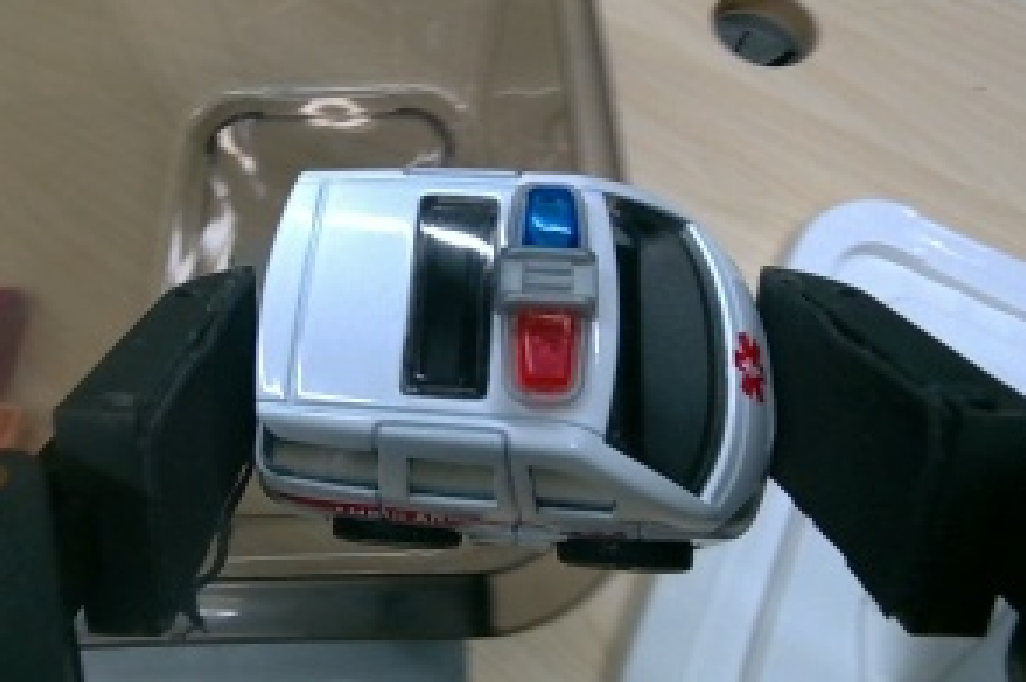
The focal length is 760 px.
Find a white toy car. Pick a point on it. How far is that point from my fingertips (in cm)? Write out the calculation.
Where the fingertips would meet: pixel (500, 309), depth ≈ 11.2 cm
White toy car: pixel (516, 372), depth ≈ 7.9 cm
Ahead = object depth - fingertip depth = 7.9 - 11.2 = -3.3 cm
Right of the fingertips ≈ -0.1 cm
Down from the fingertips ≈ 0.5 cm
Straight-line distance = sqrt(ahead^2 + right^2 + down^2) = sqrt((-3.3)^2 + (-0.1)^2 + 0.5^2) = 3.3 cm
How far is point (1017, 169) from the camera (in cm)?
32.0
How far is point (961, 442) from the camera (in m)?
0.06
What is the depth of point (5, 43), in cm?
20.4
